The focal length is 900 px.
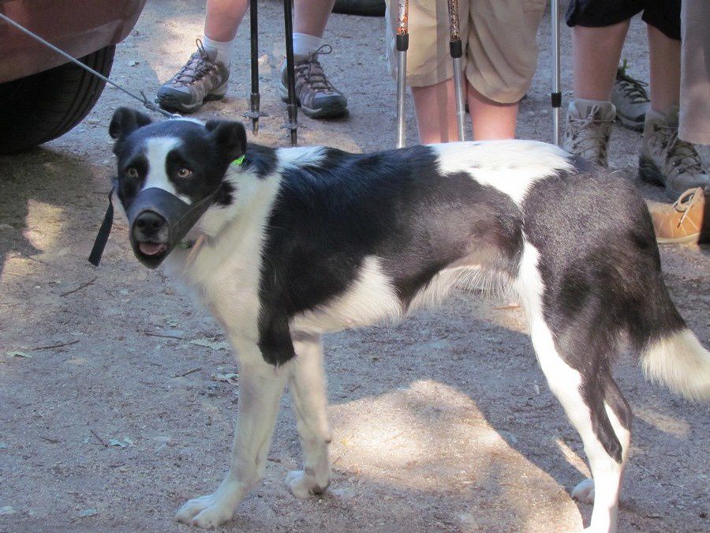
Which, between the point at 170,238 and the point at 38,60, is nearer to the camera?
the point at 170,238

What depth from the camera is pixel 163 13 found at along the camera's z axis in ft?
28.1

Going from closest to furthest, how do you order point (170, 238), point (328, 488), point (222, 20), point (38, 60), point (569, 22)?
point (170, 238) → point (328, 488) → point (38, 60) → point (569, 22) → point (222, 20)

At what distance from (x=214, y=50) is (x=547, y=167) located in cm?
414

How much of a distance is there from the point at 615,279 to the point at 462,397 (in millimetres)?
1106

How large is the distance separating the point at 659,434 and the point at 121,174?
2137mm

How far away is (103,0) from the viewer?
14.9 feet

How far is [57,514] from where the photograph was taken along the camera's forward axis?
2.81 meters

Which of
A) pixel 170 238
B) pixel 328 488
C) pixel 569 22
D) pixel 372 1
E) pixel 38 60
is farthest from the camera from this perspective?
pixel 372 1

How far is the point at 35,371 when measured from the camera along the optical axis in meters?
3.65

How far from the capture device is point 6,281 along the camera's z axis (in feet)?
14.1

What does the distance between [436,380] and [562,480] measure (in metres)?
0.75

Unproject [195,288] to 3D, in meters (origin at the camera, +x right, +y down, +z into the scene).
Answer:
(-0.48, 0.07, 2.73)

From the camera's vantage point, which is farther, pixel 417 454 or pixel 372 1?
pixel 372 1

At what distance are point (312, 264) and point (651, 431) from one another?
151cm

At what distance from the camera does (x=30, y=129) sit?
521cm

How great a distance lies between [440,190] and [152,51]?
5503mm

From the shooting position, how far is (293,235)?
107 inches

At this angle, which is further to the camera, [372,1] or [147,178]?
[372,1]

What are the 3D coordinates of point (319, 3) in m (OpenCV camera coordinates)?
(-0.25, -1.83, 6.28)

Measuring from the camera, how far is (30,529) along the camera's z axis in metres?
2.69

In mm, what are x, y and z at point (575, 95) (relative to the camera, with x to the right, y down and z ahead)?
(1304, -1013, 5348)

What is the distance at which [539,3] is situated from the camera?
4215 mm
